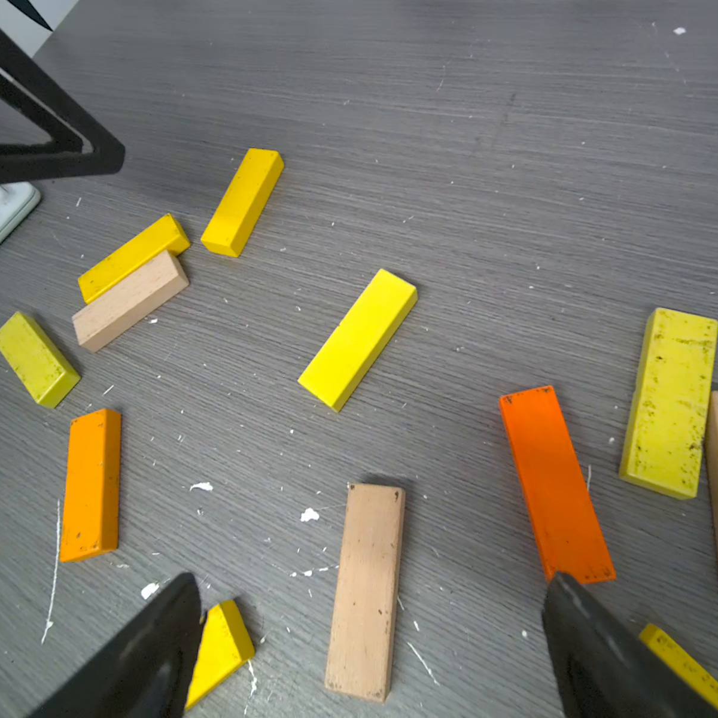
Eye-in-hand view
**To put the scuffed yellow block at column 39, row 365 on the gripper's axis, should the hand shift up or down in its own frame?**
To aim directly at the scuffed yellow block at column 39, row 365, the end effector must shift, in its own frame, down.

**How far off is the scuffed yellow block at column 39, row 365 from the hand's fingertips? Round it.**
About 35 cm from the scuffed yellow block at column 39, row 365.

